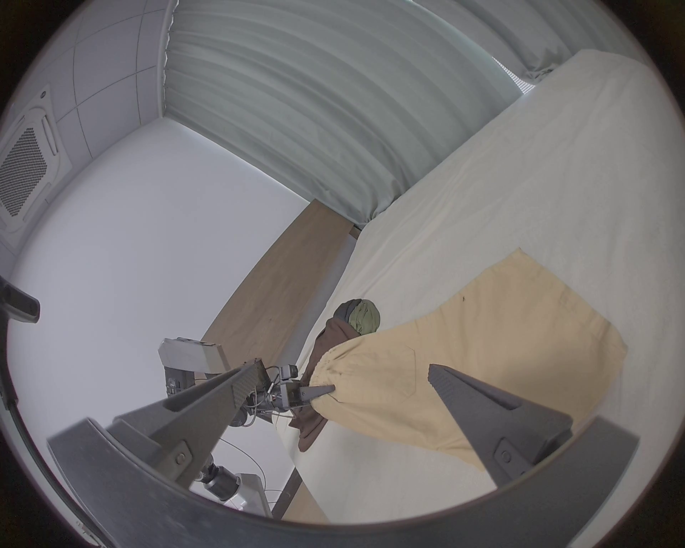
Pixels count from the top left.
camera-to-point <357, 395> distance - 0.29 metres
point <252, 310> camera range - 0.96 metres
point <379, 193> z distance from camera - 1.23 metres
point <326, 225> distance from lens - 1.39 metres
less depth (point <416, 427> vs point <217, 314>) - Point <416, 427>
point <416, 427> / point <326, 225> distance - 1.35 metres
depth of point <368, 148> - 1.01 metres
